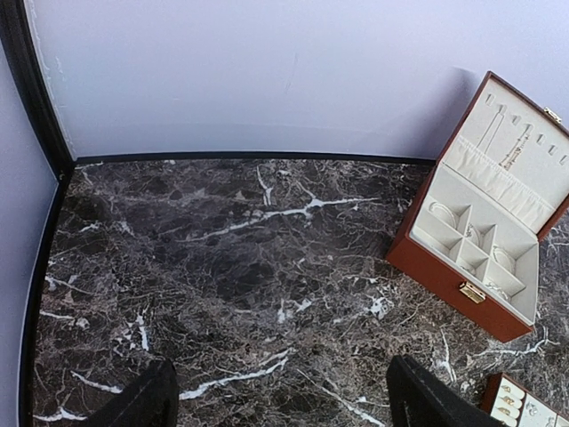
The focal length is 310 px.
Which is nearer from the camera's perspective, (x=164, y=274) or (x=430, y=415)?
(x=430, y=415)

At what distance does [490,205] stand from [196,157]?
46.4cm

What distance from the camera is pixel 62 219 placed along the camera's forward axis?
333 mm

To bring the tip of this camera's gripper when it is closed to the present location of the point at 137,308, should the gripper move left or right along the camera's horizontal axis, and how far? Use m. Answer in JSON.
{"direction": "left", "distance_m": 0.151}

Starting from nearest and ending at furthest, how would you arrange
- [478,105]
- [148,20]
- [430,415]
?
[430,415] → [148,20] → [478,105]

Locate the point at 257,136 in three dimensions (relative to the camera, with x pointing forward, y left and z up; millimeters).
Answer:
(455, 30, 119)

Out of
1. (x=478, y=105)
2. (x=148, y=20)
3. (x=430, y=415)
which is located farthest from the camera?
(x=478, y=105)

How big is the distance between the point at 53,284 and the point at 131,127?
0.797ft

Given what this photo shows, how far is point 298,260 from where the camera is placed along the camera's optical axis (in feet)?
1.182

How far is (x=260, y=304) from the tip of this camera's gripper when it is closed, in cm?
23.3

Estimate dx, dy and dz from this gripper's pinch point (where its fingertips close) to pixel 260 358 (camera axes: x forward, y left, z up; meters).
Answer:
(0.193, 0.020, -0.090)

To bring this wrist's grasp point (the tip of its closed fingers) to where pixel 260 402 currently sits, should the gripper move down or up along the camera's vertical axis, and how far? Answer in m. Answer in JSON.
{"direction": "down", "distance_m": 0.128}

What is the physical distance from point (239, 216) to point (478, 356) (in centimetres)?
37.0

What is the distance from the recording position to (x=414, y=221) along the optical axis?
345 mm

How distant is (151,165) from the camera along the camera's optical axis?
0.411 meters

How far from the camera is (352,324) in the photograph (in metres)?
0.322

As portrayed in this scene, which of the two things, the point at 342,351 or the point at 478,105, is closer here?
the point at 342,351

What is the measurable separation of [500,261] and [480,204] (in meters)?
0.102

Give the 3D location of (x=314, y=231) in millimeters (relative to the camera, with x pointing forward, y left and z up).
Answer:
(389, -48, -22)

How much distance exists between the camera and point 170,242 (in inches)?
13.61

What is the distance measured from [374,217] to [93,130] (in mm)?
433

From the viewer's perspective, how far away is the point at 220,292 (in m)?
0.321

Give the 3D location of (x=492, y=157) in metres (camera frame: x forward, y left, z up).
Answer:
(0.387, -0.335, 0.088)

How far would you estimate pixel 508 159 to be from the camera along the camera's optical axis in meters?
0.374

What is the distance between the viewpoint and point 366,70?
0.380 meters

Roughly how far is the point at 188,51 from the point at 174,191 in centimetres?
18.3

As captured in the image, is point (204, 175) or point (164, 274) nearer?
point (164, 274)
